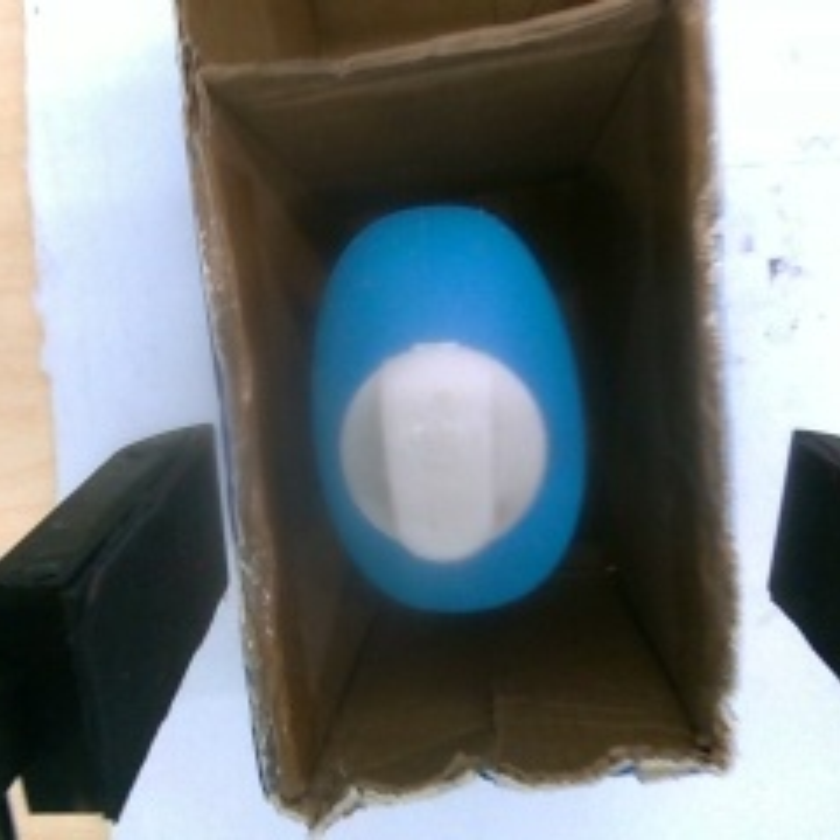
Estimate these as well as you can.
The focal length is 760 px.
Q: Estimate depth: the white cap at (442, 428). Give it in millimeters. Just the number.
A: 120
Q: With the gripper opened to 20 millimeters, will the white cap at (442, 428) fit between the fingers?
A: No
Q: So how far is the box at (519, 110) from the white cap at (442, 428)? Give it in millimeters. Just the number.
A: 108
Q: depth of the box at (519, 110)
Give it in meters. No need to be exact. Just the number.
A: 0.19
